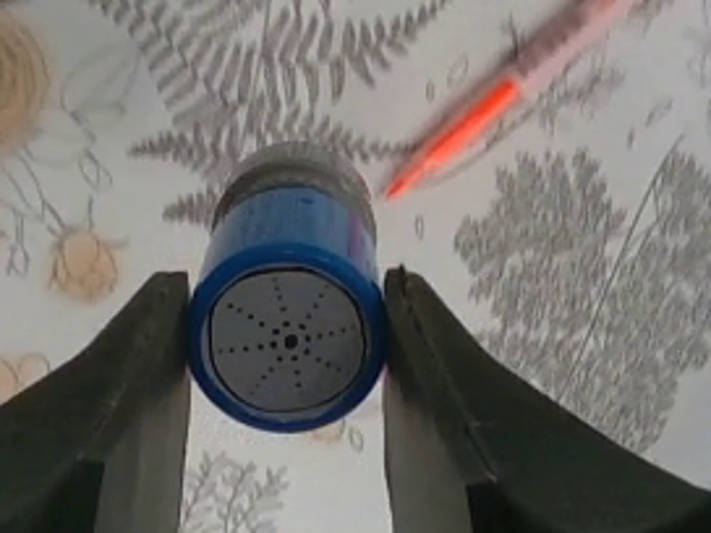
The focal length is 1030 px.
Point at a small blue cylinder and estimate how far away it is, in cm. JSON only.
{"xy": [288, 306], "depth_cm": 13.4}
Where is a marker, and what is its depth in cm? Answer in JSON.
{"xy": [592, 14], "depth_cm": 27.4}
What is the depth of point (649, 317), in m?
0.296
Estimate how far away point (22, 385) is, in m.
0.276
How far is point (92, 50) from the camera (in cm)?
26.7
